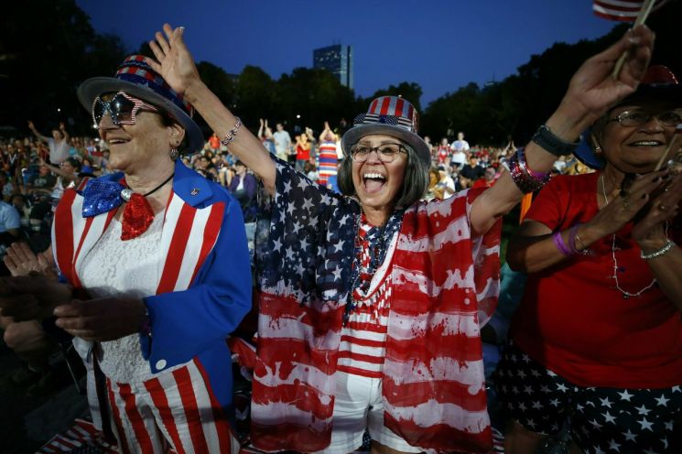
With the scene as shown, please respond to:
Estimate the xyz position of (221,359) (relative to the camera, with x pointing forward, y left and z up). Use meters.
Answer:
(2.01, 0.64, -0.72)

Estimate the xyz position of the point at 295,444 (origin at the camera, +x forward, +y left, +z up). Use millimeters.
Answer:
(1979, 244, -1161)

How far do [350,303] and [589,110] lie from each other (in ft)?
4.34

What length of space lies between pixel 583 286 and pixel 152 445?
2378 millimetres

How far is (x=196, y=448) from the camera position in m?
1.87

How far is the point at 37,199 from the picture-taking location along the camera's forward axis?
1159 centimetres

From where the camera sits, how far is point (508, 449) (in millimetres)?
2238

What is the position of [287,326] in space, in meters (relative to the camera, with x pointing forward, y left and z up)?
(1.93, 0.28, -0.52)

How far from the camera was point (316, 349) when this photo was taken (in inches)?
75.3

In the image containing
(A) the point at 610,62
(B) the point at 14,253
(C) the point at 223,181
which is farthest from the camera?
(C) the point at 223,181

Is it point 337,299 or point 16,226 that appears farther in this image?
point 16,226

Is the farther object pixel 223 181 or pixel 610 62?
pixel 223 181

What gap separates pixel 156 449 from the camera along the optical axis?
1.92 meters

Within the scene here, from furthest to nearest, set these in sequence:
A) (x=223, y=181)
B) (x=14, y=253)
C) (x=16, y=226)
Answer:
1. (x=223, y=181)
2. (x=16, y=226)
3. (x=14, y=253)

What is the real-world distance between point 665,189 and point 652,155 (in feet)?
1.22

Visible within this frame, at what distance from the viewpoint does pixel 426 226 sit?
1886 mm

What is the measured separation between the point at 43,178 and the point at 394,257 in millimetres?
16028

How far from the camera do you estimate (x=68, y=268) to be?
6.14 ft

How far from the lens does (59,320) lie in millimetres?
1301

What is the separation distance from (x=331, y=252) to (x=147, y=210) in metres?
0.94

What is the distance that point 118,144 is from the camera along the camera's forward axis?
1826mm

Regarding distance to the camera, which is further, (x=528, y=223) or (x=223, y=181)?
(x=223, y=181)

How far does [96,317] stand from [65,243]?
769 mm
